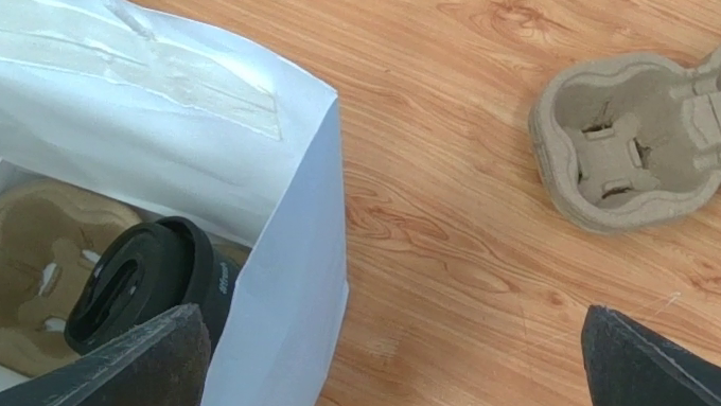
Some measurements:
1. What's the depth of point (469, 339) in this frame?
42.6 cm
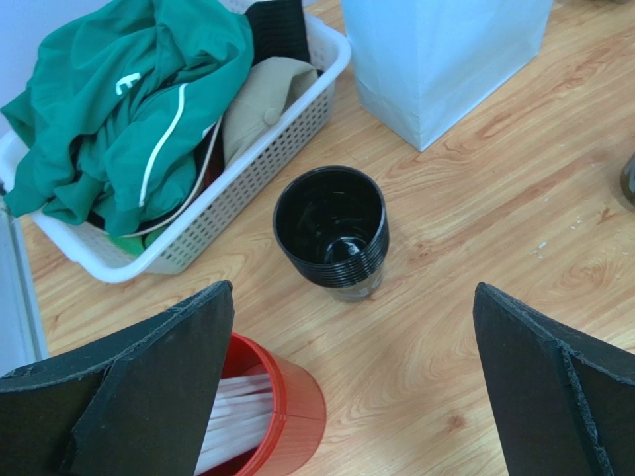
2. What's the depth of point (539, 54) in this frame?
52.6 cm
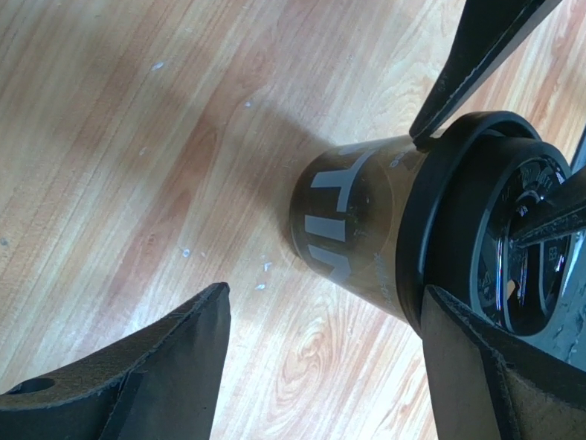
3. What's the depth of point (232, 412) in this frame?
22.8 cm
